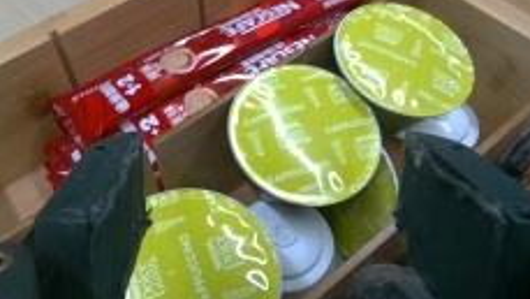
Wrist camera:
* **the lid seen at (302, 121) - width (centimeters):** 5.3
